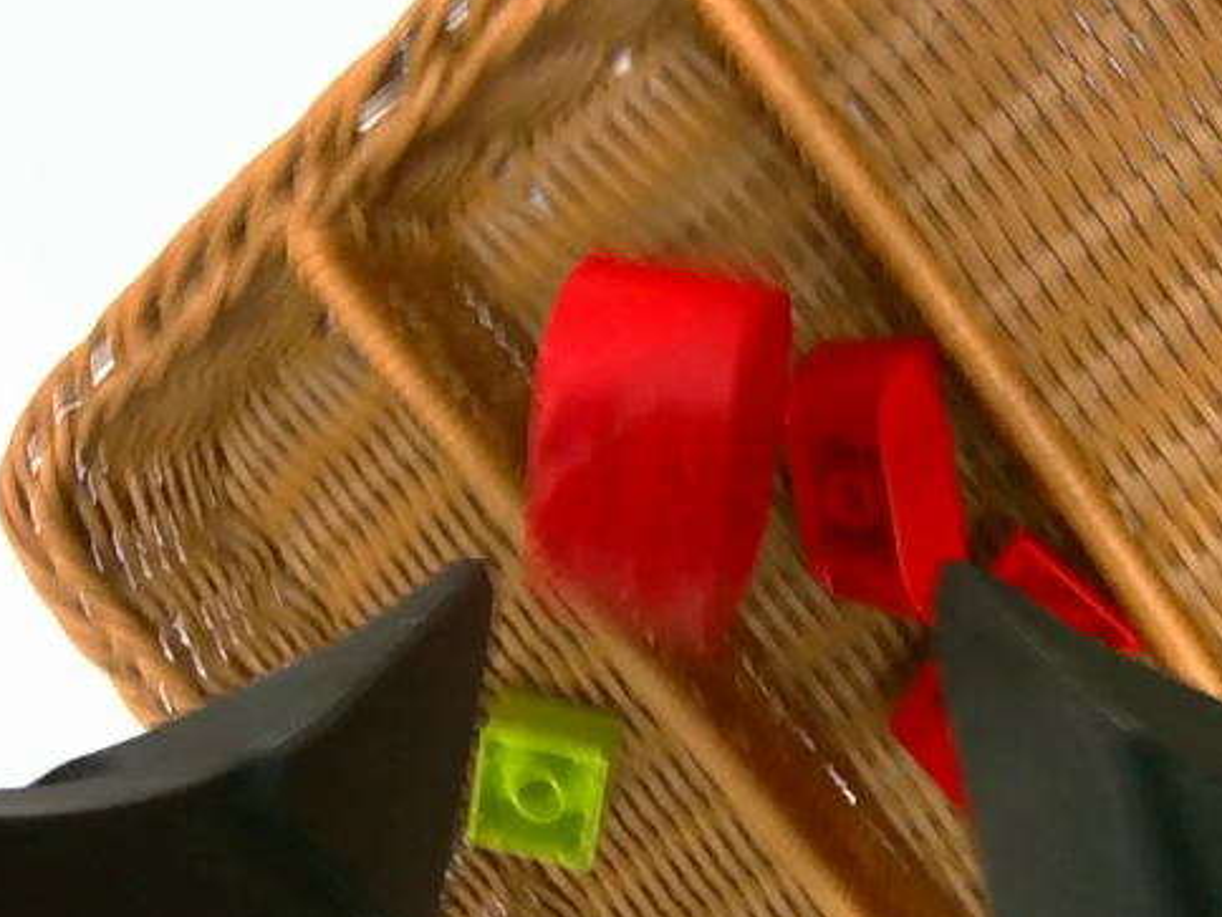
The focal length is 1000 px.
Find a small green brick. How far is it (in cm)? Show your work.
Position in the image: (546, 754)
Endpoints: (525, 854), (559, 702)
Apparent span = √((559 − 525)² + (854 − 702)²) = 156 px
Real span ≈ 3.7 cm
Depth = focal length × real span / apparent span = 1000 × 3.7 / 156 = 23.7 cm
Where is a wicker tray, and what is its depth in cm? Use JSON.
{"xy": [1129, 107], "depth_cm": 20.6}
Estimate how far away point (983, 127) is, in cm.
21.2
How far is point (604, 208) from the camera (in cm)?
22.8
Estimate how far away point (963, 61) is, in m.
0.210
